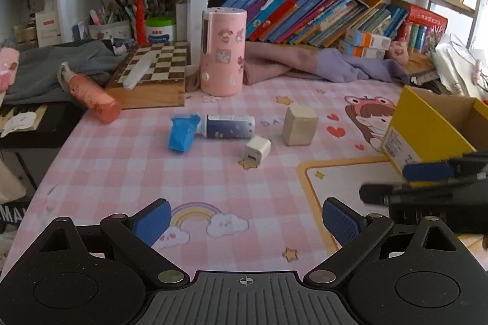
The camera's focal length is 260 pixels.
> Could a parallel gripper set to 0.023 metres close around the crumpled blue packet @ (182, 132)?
no
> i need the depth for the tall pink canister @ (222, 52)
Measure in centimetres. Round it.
44 centimetres
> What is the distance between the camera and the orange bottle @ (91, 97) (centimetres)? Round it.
37 centimetres
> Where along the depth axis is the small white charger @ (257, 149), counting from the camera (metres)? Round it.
0.33 metres
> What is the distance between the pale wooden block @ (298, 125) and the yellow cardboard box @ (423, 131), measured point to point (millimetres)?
181 millimetres
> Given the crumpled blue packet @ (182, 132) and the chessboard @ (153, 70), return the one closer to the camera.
the crumpled blue packet
